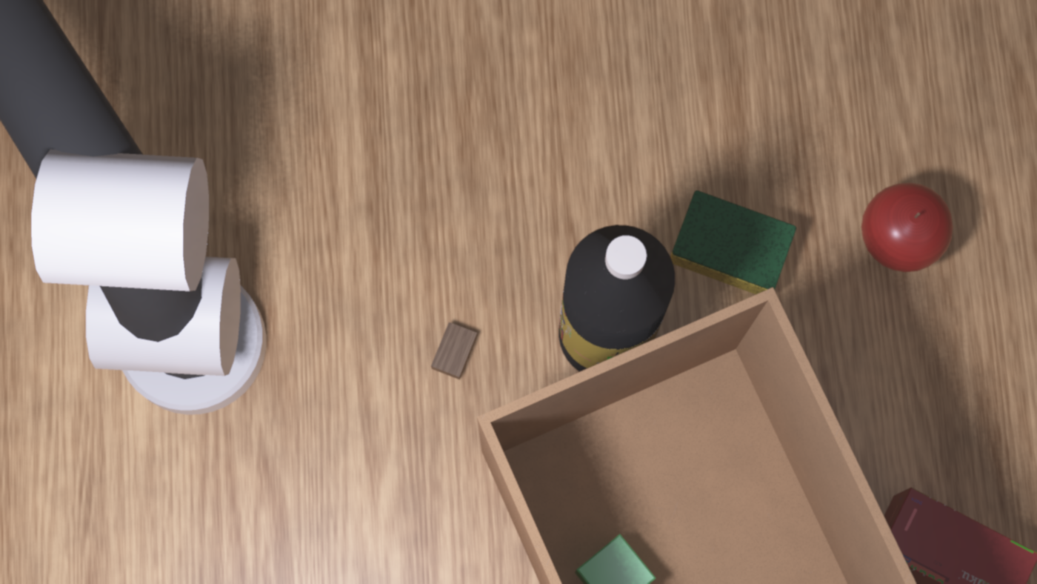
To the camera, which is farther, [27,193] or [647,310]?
[27,193]

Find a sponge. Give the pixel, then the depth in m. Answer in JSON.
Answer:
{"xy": [732, 244], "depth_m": 1.638}

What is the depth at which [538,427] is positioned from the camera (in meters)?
1.578

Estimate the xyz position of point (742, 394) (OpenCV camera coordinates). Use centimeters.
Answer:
(20.5, 9.4, 164.5)

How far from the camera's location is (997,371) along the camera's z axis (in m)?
1.654

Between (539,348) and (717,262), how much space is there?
0.181 meters

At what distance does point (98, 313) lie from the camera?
146.8 centimetres

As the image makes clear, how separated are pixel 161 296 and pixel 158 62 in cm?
39.6

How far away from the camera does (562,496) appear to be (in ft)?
5.333

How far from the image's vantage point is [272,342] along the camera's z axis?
1.658 metres

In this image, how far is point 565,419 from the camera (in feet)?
5.278

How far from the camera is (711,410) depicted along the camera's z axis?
164.2 centimetres

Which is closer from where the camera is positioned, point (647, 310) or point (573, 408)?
point (647, 310)

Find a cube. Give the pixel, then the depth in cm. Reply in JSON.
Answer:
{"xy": [615, 566], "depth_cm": 156.3}

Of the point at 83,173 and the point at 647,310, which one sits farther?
the point at 647,310

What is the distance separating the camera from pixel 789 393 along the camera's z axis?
1.513 m

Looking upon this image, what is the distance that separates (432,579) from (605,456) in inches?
7.53

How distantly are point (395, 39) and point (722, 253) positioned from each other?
1.237 ft

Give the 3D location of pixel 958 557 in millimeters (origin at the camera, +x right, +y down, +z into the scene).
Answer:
(378, 228, 1543)
